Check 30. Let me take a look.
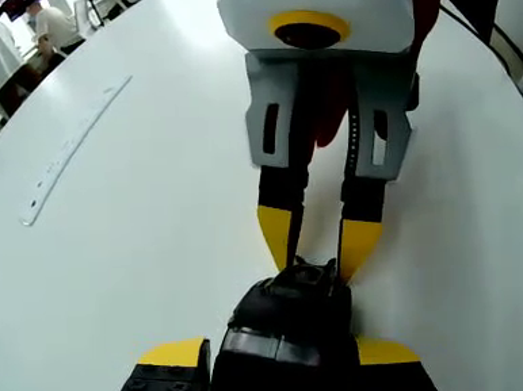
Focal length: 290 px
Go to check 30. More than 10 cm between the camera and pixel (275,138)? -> yes
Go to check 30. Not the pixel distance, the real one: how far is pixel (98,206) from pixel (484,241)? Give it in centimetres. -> roughly 33.6 cm
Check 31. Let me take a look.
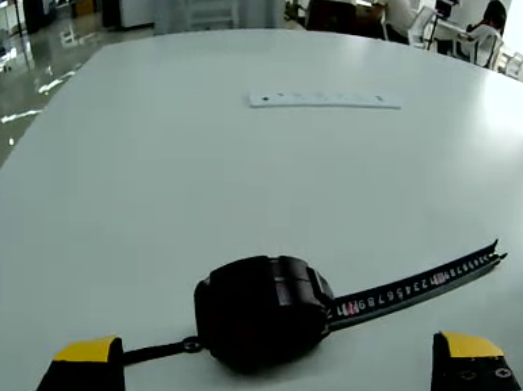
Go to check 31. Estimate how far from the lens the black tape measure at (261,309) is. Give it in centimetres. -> roughly 13.9 cm
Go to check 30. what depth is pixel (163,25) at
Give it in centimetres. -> roughly 58.9 cm
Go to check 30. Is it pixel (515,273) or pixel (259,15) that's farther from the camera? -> pixel (515,273)
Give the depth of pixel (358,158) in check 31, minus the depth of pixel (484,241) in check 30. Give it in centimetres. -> 20.9 cm
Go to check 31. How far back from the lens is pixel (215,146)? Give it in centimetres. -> roughly 36.4 cm
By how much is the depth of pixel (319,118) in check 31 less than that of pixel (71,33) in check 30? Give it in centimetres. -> 207.9 cm
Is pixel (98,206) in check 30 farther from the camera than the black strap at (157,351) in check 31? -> yes
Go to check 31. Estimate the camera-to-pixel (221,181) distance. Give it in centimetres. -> roughly 31.8 cm
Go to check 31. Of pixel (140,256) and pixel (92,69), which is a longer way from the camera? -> pixel (92,69)
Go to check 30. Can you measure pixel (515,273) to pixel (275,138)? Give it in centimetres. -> roughly 18.1 cm
